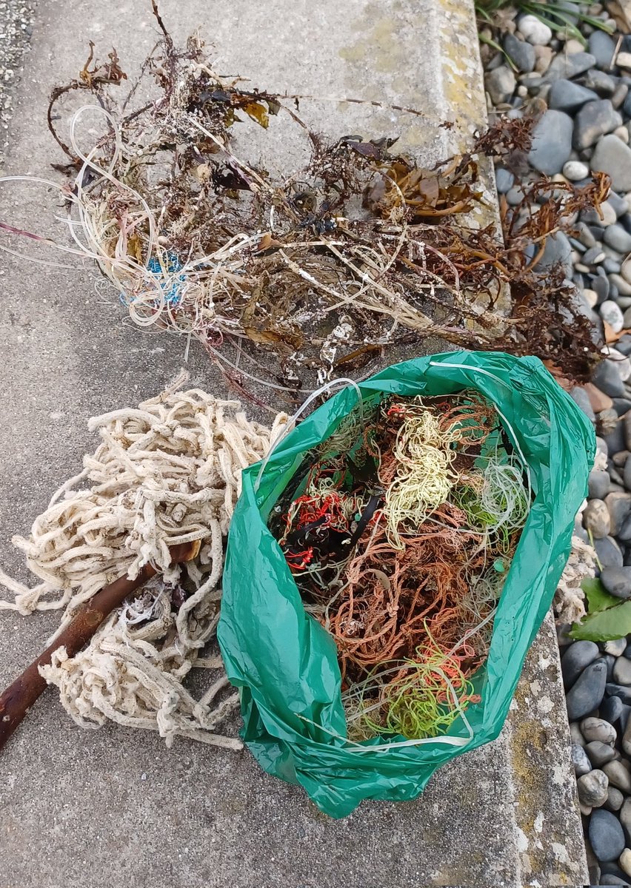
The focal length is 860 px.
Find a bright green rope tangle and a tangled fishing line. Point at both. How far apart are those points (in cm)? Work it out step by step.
Bright green rope tangle: at (412, 698), depth ~ 58.1 cm
Tangled fishing line: at (406, 552), depth ~ 61.4 cm
Gap in the image plane ~ 9.5 cm
Depth gap = 61.4 - 58.1 = 3.3 cm
Total distance = sqrt(gap in the image plane**2 + depth gap**2) = sqrt(9.5**2 + 3.3**2) = 10.1 cm
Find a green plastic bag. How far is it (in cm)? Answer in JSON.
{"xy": [306, 650], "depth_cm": 53.6}
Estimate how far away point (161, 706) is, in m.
0.58
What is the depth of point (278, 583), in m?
0.54
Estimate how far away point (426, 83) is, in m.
0.82
